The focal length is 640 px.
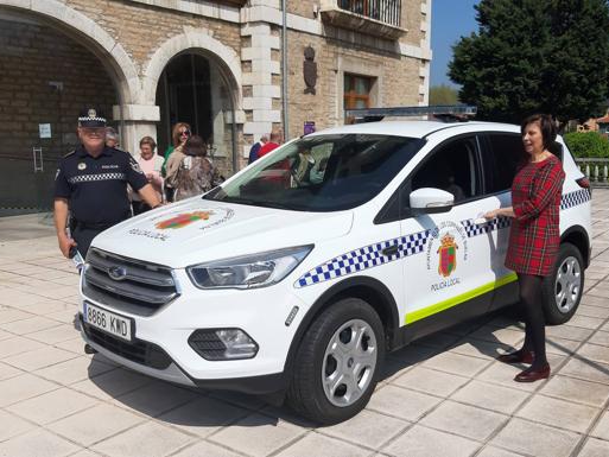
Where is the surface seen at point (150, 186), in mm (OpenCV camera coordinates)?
(-1170, -315, 4826)

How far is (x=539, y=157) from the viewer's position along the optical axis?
4.25 meters

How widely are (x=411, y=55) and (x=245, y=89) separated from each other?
7354 mm

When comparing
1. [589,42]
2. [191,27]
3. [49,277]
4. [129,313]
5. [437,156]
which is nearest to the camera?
[129,313]

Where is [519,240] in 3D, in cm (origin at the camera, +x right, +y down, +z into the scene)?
(145, 8, 433)

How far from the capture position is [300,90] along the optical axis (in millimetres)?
14329

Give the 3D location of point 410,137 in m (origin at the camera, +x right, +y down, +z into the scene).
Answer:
(0.72, -0.62, 4.38)

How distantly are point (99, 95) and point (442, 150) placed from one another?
1174 cm

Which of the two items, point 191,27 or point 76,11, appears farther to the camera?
point 191,27

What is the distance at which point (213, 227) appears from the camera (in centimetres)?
362

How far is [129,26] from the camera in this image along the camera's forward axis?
10.9 metres

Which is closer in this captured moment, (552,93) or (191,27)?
(191,27)

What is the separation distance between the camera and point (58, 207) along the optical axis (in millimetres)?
4566

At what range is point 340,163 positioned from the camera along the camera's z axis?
436cm

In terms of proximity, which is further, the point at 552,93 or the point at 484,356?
the point at 552,93

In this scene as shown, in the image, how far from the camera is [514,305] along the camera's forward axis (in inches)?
229

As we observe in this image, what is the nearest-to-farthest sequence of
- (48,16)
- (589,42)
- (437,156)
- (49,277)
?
(437,156), (49,277), (48,16), (589,42)

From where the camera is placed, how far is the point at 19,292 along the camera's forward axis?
21.8 feet

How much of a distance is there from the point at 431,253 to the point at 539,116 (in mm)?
1188

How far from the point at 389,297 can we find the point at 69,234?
2.48 meters

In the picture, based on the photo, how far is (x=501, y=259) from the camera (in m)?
4.73

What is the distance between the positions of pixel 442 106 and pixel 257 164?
155cm

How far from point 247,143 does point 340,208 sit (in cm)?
1005
